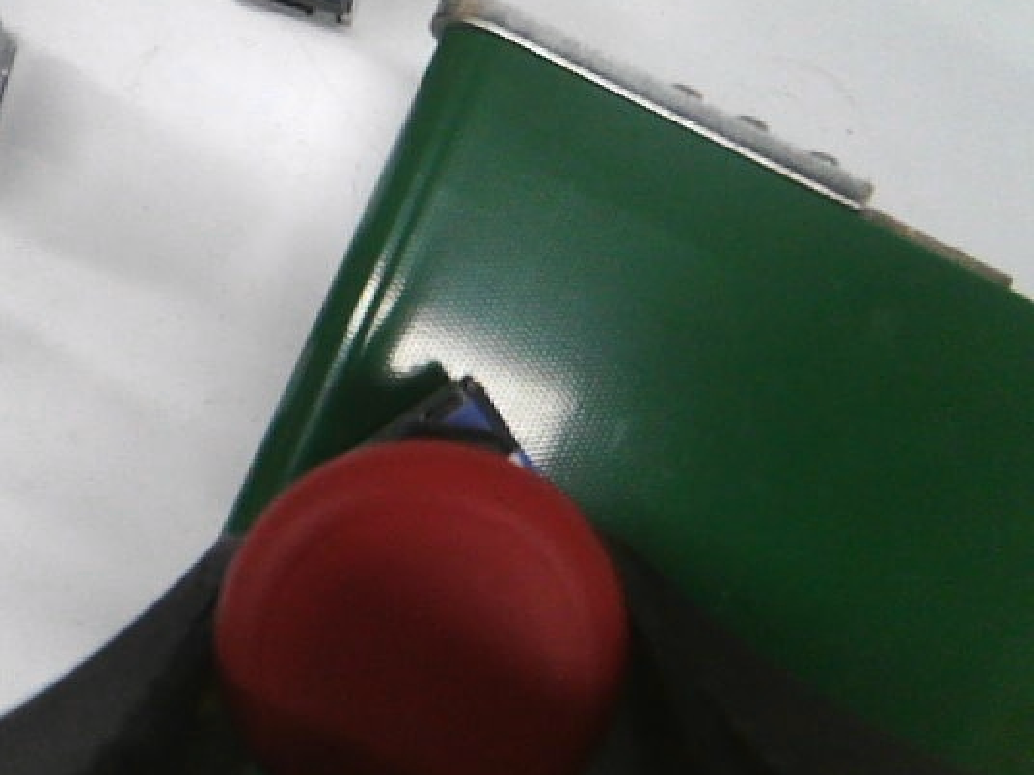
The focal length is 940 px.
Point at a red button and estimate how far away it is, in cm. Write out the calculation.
Location: (421, 635)
Opposite edges: (252, 748), (593, 532)
Apparent size = √((593 − 252)² + (748 − 532)²) = 404 px
Real size ≈ 4.1 cm
Distance from the camera = focal length × real size ÷ apparent size = 940 × 4.1 ÷ 404 = 9.5 cm
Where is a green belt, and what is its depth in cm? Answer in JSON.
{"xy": [726, 425], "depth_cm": 16.8}
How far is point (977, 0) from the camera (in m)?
0.240
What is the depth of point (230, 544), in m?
0.123
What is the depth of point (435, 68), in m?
0.165
